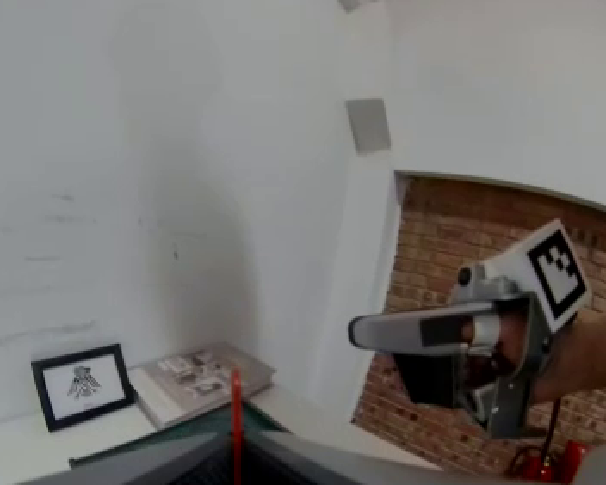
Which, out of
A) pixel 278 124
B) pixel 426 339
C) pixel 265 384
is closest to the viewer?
pixel 426 339

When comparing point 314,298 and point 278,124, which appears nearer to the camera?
point 278,124

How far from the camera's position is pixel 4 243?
0.661 feet

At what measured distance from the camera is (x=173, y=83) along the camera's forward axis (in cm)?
42.2

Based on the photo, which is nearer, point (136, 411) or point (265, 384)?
point (136, 411)

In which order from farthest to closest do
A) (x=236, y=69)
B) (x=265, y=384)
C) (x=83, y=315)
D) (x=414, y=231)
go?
(x=414, y=231), (x=236, y=69), (x=265, y=384), (x=83, y=315)

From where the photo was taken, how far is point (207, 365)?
1.490 feet

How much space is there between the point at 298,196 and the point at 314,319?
0.48 m

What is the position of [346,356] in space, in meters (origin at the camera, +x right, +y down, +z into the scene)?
(0.208, 0.481, 1.078)

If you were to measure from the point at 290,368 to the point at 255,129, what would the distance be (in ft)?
2.62

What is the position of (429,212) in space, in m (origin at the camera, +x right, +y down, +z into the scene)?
(0.551, -0.144, 1.177)

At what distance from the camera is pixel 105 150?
32.9 centimetres

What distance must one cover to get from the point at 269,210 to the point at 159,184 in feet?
1.04

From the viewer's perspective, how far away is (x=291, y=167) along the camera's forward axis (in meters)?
0.76

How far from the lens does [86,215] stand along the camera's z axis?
308 mm

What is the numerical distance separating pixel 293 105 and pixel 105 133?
0.54 metres

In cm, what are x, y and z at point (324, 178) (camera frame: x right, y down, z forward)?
(7.6, -22.0, 93.2)

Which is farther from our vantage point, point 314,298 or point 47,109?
point 314,298

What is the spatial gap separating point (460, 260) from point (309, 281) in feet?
2.20

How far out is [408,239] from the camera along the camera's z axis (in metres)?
1.21

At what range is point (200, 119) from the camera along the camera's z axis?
483mm

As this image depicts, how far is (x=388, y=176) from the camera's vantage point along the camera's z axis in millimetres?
1078

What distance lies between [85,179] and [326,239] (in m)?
0.81
